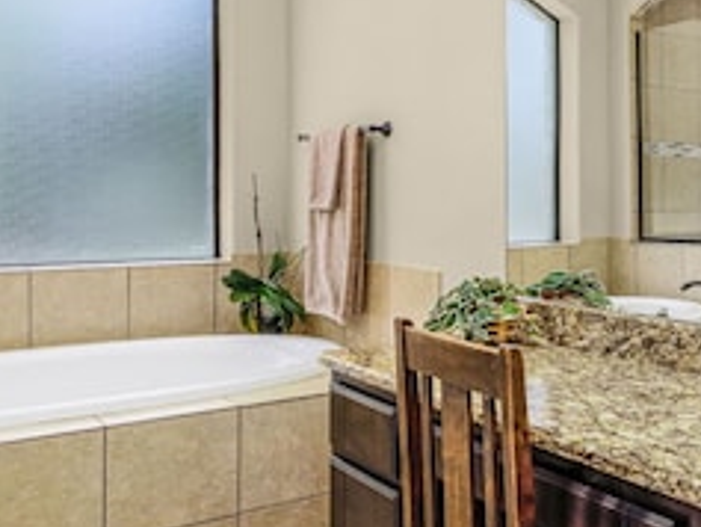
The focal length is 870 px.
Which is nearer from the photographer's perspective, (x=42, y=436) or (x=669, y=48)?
(x=669, y=48)

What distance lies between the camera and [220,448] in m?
2.56

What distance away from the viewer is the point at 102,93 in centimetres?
358

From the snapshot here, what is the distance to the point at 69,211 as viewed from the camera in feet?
11.6

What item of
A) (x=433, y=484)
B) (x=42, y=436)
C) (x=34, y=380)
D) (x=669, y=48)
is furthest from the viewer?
(x=34, y=380)

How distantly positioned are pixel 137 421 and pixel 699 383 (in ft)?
4.88

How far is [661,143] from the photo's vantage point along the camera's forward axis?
197 cm

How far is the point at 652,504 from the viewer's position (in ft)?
4.25

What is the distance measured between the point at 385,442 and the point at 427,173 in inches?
43.3

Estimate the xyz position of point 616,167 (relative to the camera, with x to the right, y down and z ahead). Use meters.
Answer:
(0.67, -0.24, 2.09)

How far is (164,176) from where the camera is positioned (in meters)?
3.70

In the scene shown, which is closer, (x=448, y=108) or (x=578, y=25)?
(x=578, y=25)

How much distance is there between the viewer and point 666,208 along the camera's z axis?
1965 millimetres

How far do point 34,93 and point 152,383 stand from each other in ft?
3.88

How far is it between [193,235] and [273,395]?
4.22 ft

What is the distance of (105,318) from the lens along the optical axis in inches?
139

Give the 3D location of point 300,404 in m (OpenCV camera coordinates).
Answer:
(-0.13, 0.40, 2.66)

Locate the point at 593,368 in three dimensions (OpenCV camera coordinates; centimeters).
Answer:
(55, 23, 192)

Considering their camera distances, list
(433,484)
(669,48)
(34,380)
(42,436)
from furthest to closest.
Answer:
(34,380), (42,436), (669,48), (433,484)

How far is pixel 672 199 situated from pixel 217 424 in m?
1.40

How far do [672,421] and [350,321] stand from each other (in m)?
1.92

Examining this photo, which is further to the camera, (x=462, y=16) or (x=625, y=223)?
(x=462, y=16)

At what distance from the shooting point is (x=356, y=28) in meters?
3.19
